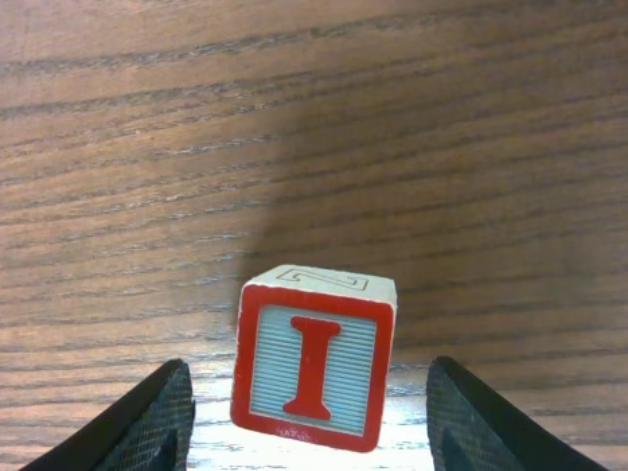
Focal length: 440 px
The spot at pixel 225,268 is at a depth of 0.12 metres.
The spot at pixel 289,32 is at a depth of 0.11 metres.
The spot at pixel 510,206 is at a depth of 0.10 metres.
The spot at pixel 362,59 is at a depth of 0.11 metres.
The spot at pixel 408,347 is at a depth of 0.11 metres.
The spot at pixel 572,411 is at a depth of 0.10 metres.
